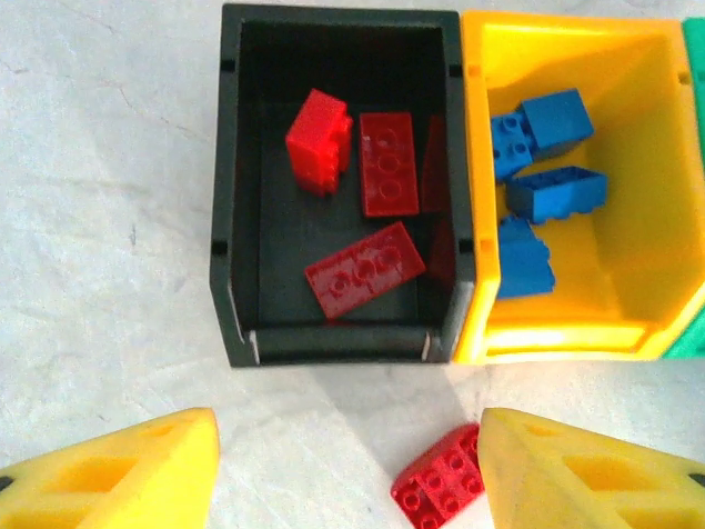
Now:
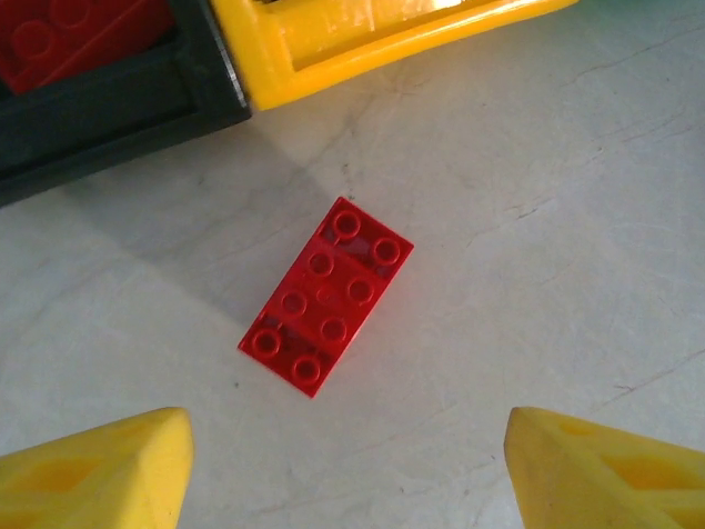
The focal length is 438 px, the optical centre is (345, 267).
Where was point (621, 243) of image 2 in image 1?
hidden
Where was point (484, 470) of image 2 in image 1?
out of view
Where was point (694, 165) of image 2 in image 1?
hidden
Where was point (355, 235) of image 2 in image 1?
hidden
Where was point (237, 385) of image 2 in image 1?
[370, 510]
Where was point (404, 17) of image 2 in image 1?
[551, 347]
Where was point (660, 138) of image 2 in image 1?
[672, 442]
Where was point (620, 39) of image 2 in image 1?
[663, 370]
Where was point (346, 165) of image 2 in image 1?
[478, 393]
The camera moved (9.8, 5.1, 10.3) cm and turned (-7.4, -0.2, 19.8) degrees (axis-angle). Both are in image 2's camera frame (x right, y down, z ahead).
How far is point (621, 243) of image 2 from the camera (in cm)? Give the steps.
In image 1: hidden, so can't triangulate
Depth by eye: about 17.3 cm
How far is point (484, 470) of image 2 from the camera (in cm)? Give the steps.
In image 1: out of view, so can't triangulate
Depth by eye: about 16.7 cm
